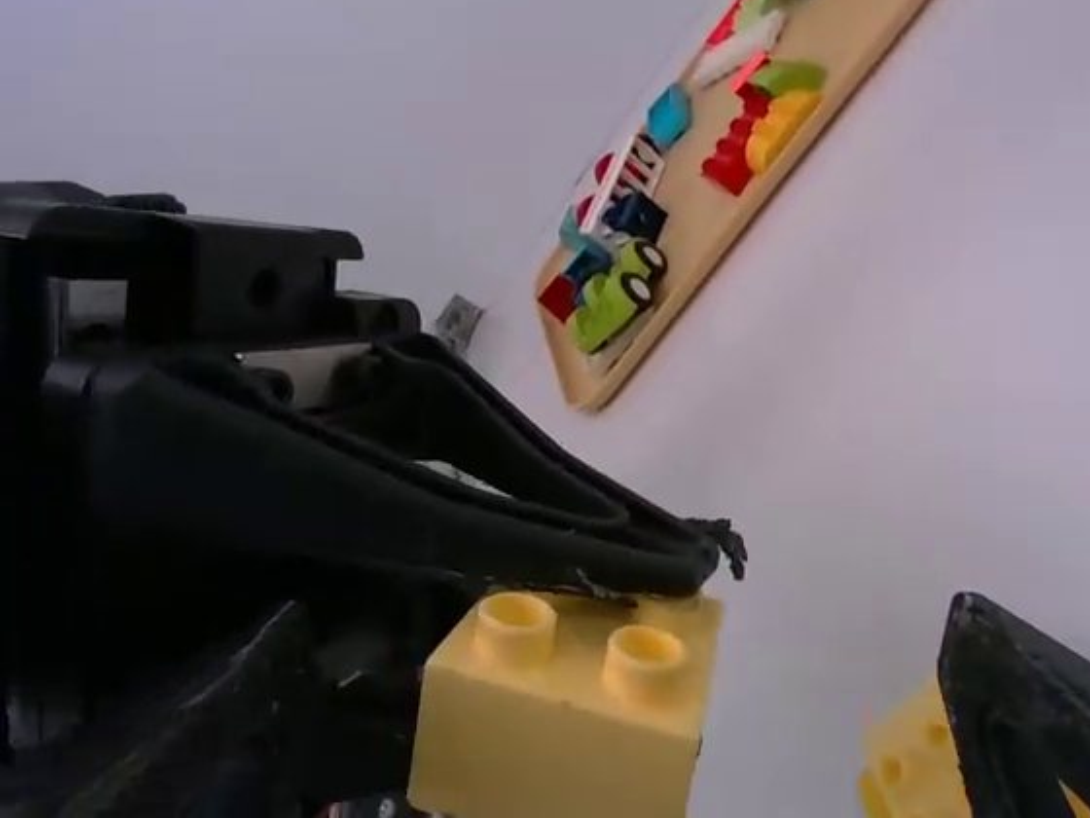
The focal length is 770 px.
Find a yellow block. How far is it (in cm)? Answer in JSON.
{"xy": [555, 741], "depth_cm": 8.6}
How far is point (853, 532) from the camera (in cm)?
30.0
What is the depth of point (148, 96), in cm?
73.6
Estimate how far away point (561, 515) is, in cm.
11.0
